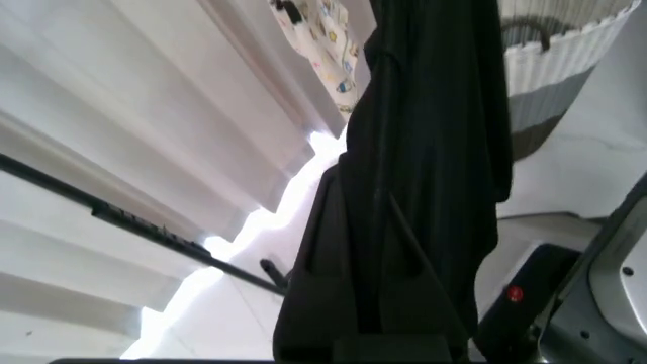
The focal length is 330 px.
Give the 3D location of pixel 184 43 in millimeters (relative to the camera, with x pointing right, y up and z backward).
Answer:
(-375, 382, -885)

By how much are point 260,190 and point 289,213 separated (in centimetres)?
15.3

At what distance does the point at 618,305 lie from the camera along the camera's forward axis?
0.271m

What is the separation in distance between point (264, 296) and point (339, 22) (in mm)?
921

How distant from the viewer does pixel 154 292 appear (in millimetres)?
1230

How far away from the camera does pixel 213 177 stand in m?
1.168

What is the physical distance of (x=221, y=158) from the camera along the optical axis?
1.141 metres

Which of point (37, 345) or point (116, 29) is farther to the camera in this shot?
point (37, 345)

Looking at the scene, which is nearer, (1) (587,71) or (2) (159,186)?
(1) (587,71)

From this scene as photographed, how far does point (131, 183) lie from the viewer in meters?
1.003

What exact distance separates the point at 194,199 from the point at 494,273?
0.956 meters

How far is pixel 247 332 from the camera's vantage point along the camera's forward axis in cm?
114.3

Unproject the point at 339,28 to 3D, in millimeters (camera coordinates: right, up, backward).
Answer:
(35, 326, -686)

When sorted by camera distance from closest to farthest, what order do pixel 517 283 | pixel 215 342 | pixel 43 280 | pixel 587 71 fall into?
pixel 517 283
pixel 587 71
pixel 43 280
pixel 215 342

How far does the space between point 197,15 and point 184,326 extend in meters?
1.063

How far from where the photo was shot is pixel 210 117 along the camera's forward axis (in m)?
1.042

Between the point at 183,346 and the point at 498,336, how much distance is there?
105.6 cm

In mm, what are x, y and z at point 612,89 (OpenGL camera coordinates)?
(947, 312, -1066)

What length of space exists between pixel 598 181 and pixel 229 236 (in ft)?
4.144

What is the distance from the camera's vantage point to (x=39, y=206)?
33.68 inches

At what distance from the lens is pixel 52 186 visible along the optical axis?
50.3 centimetres

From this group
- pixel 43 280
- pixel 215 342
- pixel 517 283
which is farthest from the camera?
pixel 215 342
